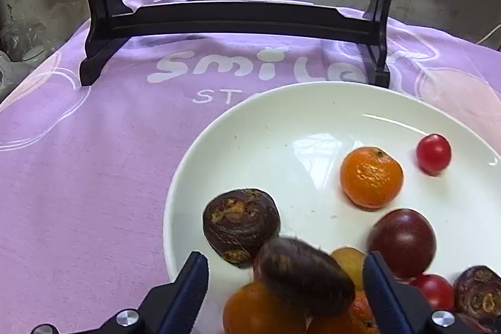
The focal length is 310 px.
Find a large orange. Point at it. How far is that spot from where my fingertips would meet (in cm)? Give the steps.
Where the fingertips would meet: pixel (283, 262), depth ≈ 13.1 cm
Large orange: pixel (370, 176), depth ≈ 18.6 cm
Forward = object depth - fingertip depth = 18.6 - 13.1 = 5.5 cm
Right of the fingertips ≈ 5.4 cm
Down from the fingertips ≈ -3.8 cm
Total distance = √(forward² + right² + down²) = √(5.5² + 5.4² + (-3.8)²) = 8.6 cm
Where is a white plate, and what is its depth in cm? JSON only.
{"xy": [284, 143], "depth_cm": 23.5}
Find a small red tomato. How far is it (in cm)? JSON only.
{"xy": [434, 154], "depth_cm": 21.6}
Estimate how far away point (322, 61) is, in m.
0.33
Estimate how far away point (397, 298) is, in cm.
8.5
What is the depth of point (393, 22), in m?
0.42
